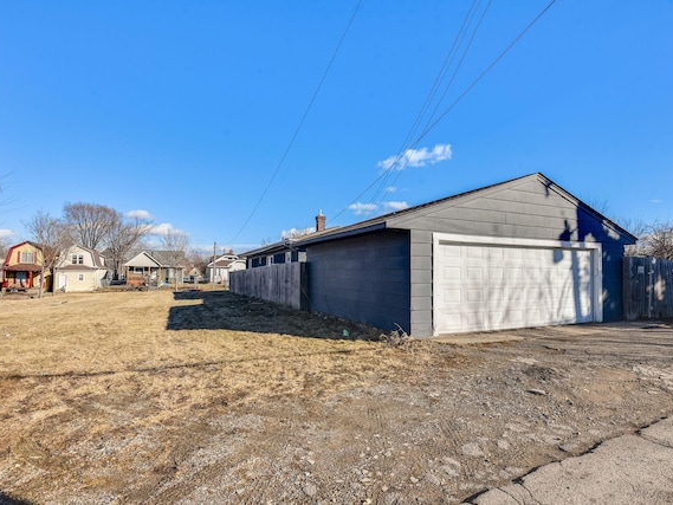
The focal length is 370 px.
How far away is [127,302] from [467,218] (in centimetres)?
1792

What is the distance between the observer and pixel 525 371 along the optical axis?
16.5ft

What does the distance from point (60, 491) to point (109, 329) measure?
26.6ft

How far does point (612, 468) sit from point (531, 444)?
552 mm

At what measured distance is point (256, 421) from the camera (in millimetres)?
3547

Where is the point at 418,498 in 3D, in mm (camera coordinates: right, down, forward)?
(509, 1529, 2300)

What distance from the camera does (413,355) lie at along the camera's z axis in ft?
20.1

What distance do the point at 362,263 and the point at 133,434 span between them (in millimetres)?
6554

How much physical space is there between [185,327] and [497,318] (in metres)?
7.79

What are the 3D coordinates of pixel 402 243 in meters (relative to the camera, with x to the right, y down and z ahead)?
(1.36, -0.19, 7.58)

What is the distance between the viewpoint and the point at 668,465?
260 centimetres

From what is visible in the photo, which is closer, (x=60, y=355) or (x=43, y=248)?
(x=60, y=355)

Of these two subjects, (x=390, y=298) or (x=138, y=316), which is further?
(x=138, y=316)

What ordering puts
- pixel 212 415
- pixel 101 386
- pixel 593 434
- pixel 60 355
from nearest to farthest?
pixel 593 434 → pixel 212 415 → pixel 101 386 → pixel 60 355

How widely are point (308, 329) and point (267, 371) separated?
3865 millimetres

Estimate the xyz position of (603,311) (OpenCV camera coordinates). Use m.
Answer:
(6.99, 1.55, 9.55)

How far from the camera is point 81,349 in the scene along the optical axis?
7.03 metres

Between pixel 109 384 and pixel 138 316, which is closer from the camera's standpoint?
pixel 109 384

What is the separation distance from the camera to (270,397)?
4.19 meters

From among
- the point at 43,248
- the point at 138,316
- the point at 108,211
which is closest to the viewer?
the point at 138,316

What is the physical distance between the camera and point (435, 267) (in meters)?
7.54

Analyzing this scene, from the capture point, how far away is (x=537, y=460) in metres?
2.73

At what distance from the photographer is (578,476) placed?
249 cm
